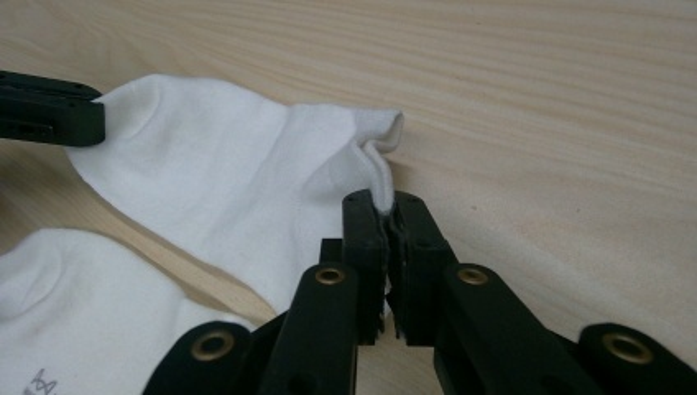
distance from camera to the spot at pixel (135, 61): 0.229 metres
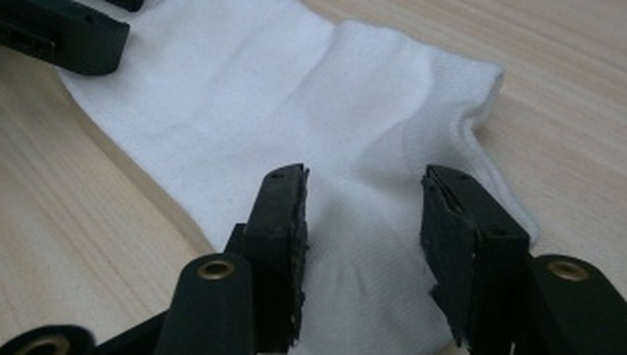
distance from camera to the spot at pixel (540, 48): 0.137 metres
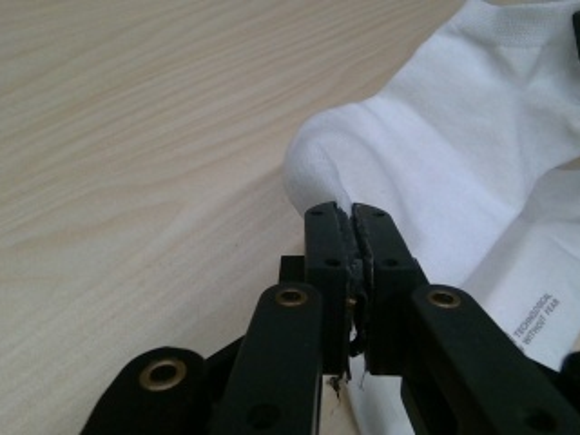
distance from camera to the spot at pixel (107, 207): 0.180 metres
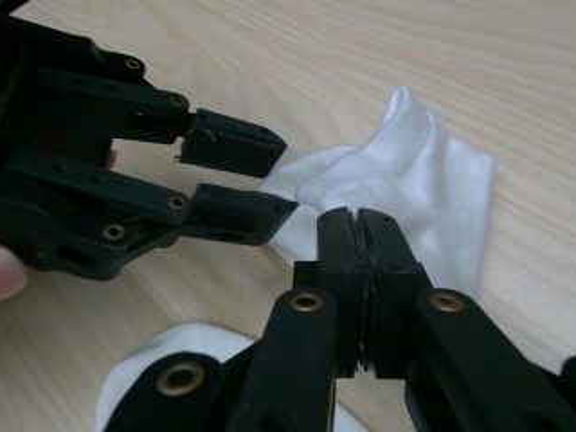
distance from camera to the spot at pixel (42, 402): 0.173 metres
